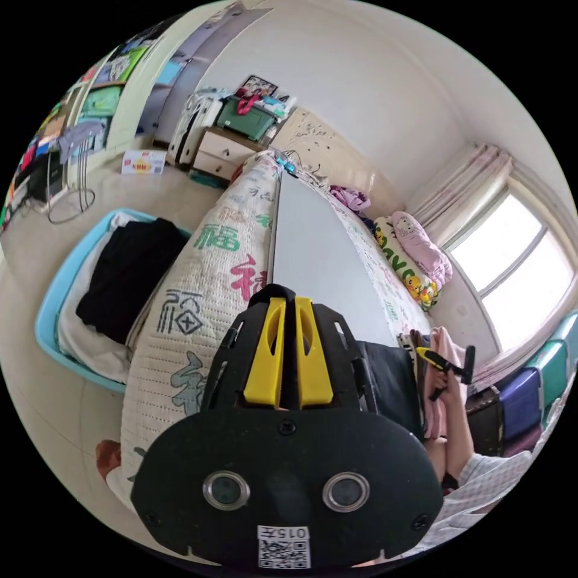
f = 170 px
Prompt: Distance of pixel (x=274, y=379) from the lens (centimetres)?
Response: around 6.7 cm

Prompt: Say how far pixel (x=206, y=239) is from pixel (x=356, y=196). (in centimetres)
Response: around 215.8 cm

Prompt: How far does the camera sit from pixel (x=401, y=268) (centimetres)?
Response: around 137.5 cm

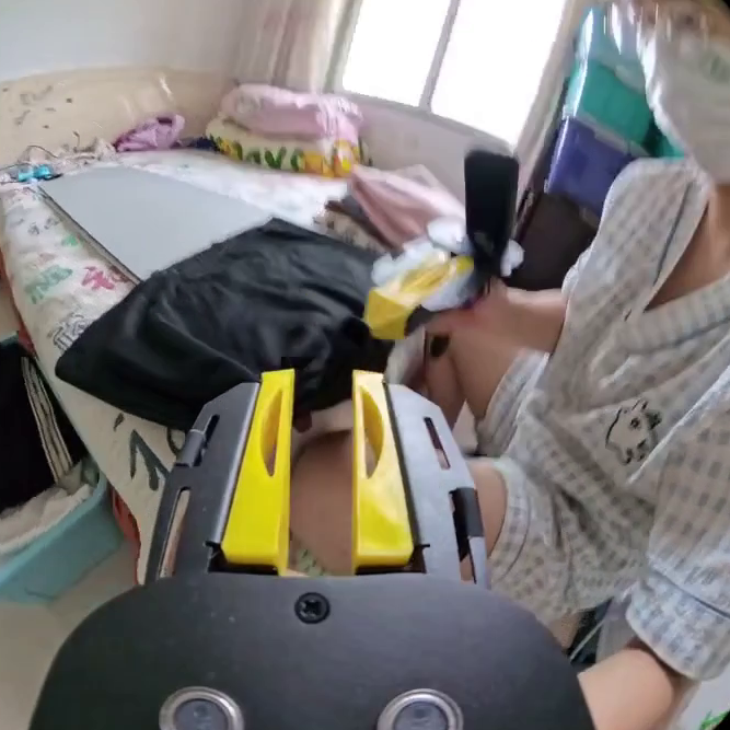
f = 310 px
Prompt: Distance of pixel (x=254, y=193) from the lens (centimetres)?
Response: around 99.7 cm

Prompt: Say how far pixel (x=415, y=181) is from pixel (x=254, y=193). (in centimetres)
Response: around 58.9 cm

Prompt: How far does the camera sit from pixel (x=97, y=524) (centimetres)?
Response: around 35.5 cm

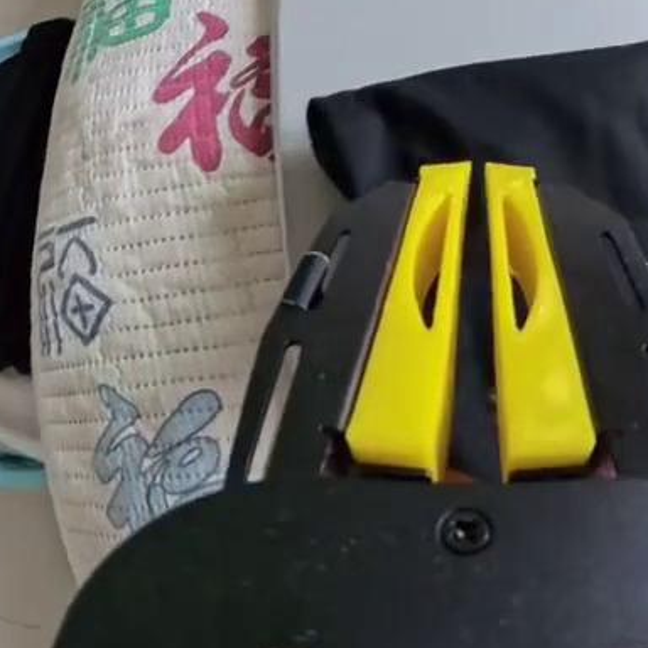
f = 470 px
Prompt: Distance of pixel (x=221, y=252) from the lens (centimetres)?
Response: around 25.2 cm

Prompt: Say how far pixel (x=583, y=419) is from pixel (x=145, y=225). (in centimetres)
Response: around 24.8 cm

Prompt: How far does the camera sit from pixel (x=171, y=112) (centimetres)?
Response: around 27.2 cm

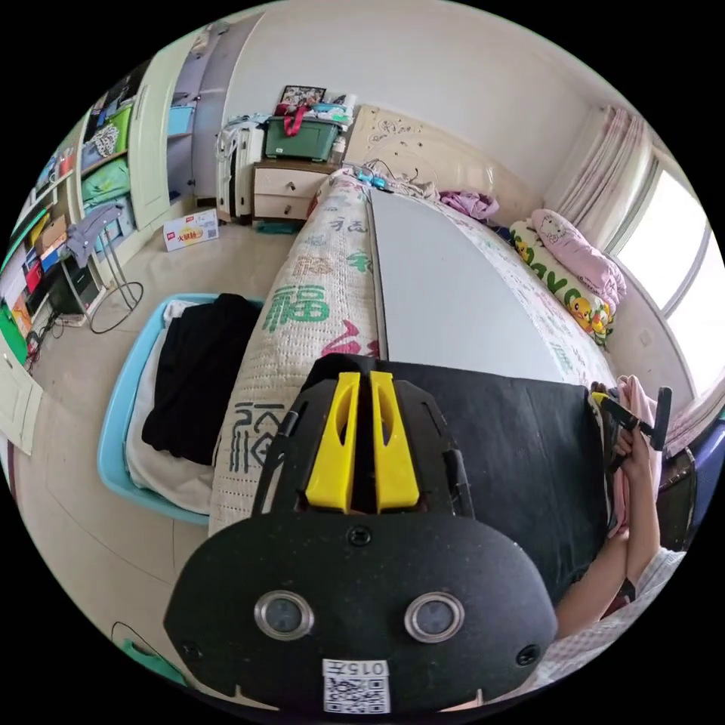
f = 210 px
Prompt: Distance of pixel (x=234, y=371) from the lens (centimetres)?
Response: around 43.1 cm

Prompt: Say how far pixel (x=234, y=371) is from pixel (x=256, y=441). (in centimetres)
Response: around 31.2 cm

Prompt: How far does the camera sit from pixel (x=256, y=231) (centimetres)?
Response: around 134.9 cm

